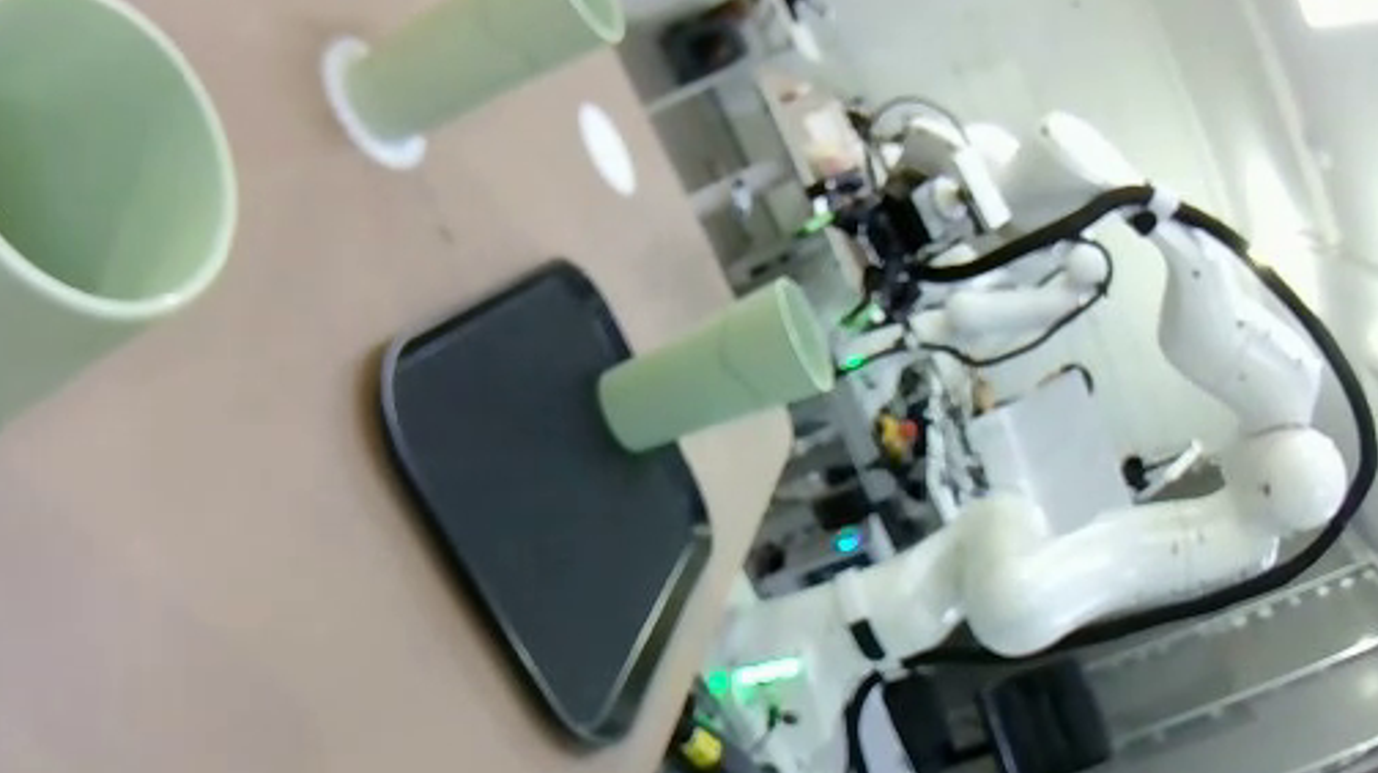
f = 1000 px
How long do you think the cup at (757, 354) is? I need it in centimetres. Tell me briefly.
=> The object referred to as the cup at (757, 354) is roughly 17.2cm long.
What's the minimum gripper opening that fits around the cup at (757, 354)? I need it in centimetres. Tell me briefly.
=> Measured across, the cup at (757, 354) comes to 6.9cm.
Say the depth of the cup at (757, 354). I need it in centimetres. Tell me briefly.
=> The estimated depth of the cup at (757, 354) from the camera is 68.5cm.
